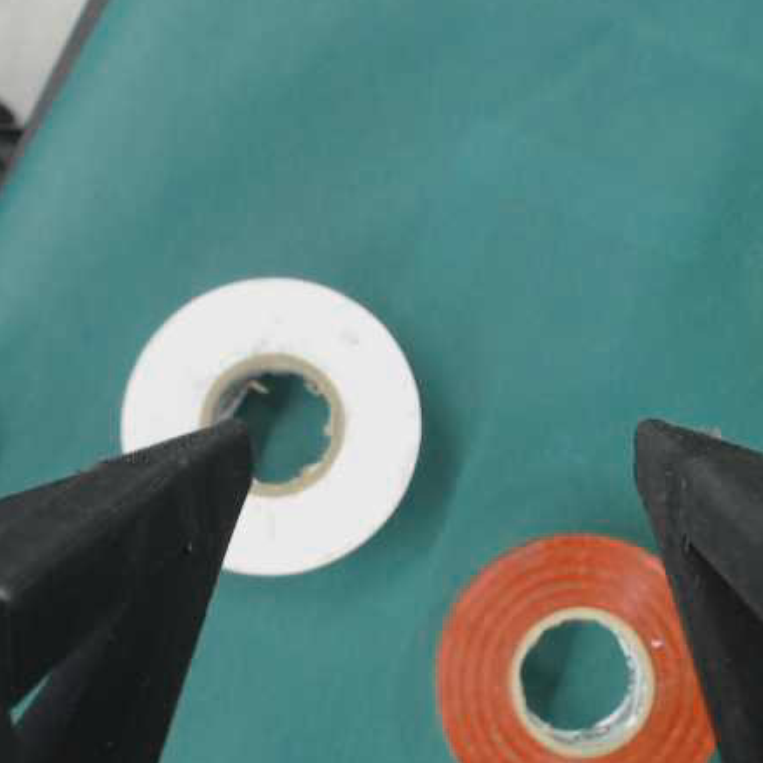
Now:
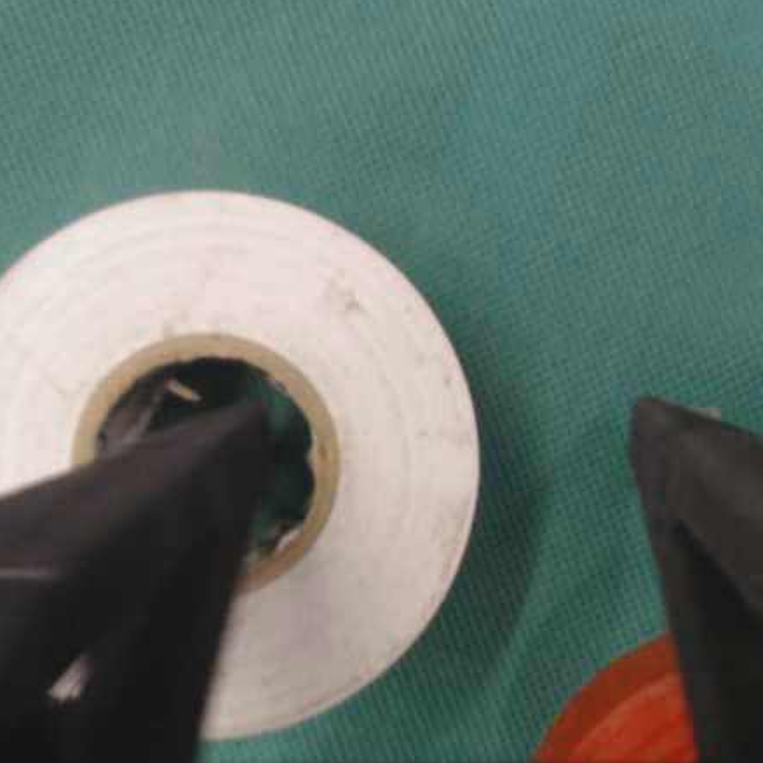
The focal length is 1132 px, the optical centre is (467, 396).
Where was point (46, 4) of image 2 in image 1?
[193, 169]
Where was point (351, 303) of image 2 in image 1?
[354, 341]
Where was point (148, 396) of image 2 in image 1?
[239, 389]
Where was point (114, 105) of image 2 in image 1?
[227, 226]
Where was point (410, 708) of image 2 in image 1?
[375, 577]
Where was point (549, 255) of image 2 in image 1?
[467, 321]
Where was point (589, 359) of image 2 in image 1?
[487, 380]
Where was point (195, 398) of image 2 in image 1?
[266, 391]
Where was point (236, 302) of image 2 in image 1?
[292, 337]
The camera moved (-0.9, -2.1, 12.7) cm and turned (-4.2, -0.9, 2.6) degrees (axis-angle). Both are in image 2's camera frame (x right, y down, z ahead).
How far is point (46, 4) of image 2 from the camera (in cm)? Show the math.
Match in image 1: (193, 169)
Lens distortion: small
With the camera's turn undone = (193, 169) rotated by (4.2, 0.9, -2.6) degrees = (195, 95)
Disparity in x = 195 - 46 = 149 px
Pixels from centre = 195 - 467 = -272 px
Depth = (focal length * move right - pixels from centre * move ahead) / disparity = (1132 * (-0.9) - (-272) * 12.7) / 149 = (-1018.8 - (-3454.4)) / 149 = 2435.6 / 149 = 16.3 cm
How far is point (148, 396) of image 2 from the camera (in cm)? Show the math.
Match in image 1: (239, 389)
Lens distortion: small
With the camera's turn undone = (239, 389) rotated by (4.2, 0.9, -2.6) degrees = (255, 316)
Disparity in x = 255 - 148 = 107 px
Pixels from centre = 255 - 467 = -212 px
Depth = (focal length * move right - pixels from centre * move ahead) / disparity = (1132 * (-0.9) - (-212) * 12.7) / 107 = (-1018.8 - (-2692.4)) / 107 = 1673.6 / 107 = 15.6 cm
